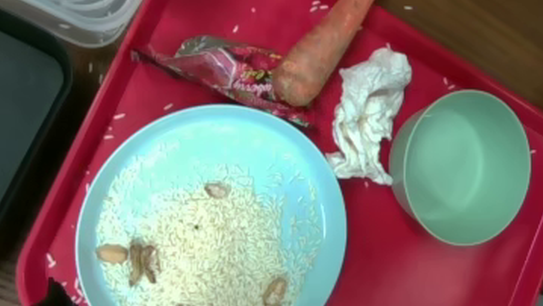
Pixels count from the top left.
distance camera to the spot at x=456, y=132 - 40 cm
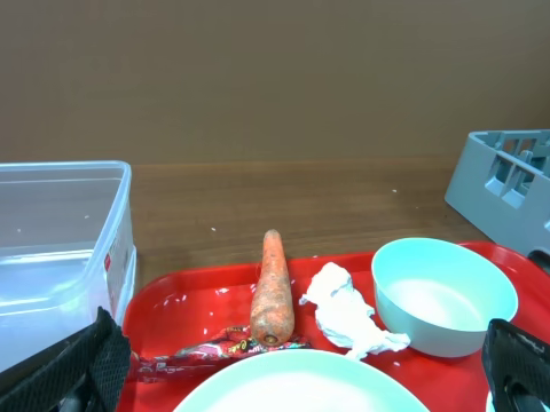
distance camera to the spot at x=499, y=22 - 58 cm
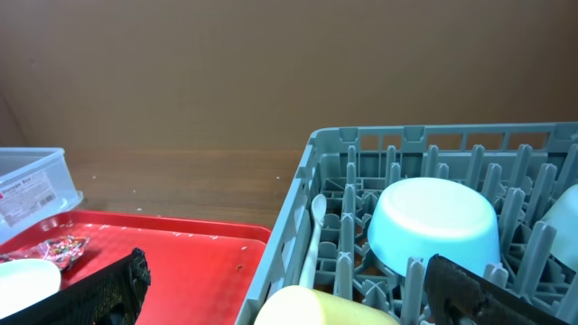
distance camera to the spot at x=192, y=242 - 39 cm
